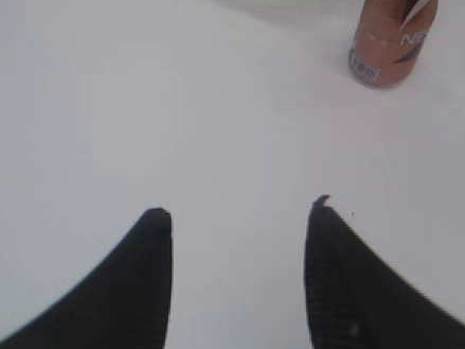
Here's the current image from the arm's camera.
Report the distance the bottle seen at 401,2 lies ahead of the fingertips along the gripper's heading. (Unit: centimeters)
approx. 29.8 centimeters
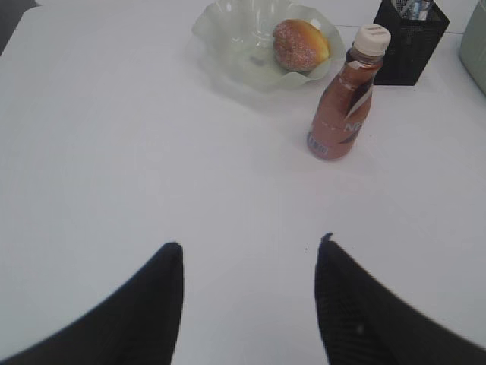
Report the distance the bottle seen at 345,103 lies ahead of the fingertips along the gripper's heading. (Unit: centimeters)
approx. 30.3 centimeters
